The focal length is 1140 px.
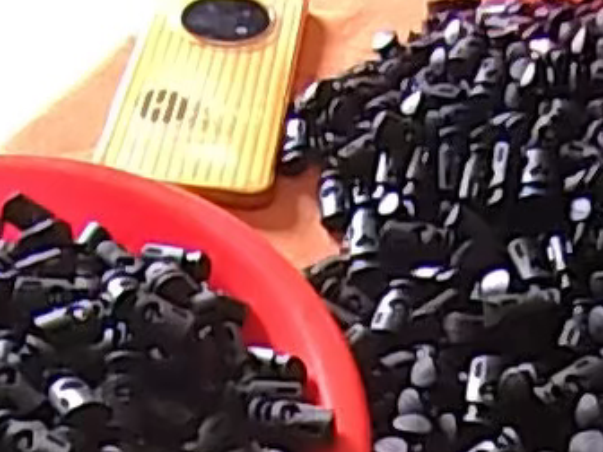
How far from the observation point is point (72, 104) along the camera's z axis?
51.4 cm

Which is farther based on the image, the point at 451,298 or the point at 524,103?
the point at 524,103

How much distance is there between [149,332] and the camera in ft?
1.23

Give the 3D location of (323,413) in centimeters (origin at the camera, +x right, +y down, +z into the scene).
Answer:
(0.7, 5.9, 35.8)

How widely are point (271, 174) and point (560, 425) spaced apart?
0.17 meters

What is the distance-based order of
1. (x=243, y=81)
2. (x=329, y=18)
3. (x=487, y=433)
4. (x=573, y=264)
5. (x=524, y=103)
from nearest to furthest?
1. (x=487, y=433)
2. (x=573, y=264)
3. (x=524, y=103)
4. (x=243, y=81)
5. (x=329, y=18)

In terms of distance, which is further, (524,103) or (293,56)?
(293,56)

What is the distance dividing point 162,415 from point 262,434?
0.03 m

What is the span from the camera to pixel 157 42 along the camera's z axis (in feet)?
1.79

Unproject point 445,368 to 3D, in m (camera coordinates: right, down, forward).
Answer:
(0.049, 0.048, 0.387)

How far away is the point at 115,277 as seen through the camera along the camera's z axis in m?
0.41

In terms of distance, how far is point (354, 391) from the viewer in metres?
0.38

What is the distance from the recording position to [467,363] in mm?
386

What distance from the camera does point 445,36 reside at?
1.708ft

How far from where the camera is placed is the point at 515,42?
1.618 ft

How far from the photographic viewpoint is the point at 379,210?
1.496 feet

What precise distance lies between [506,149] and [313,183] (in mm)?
86

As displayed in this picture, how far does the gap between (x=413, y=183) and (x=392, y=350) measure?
0.09 meters

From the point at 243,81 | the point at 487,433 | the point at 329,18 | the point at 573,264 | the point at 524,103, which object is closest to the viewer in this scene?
the point at 487,433

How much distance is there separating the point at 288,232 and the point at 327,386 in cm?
10.2

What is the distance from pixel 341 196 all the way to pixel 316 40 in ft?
0.41

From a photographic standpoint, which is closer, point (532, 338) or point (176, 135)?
point (532, 338)

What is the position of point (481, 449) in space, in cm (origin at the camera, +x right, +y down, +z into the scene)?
(5.7, 7.0, 36.3)
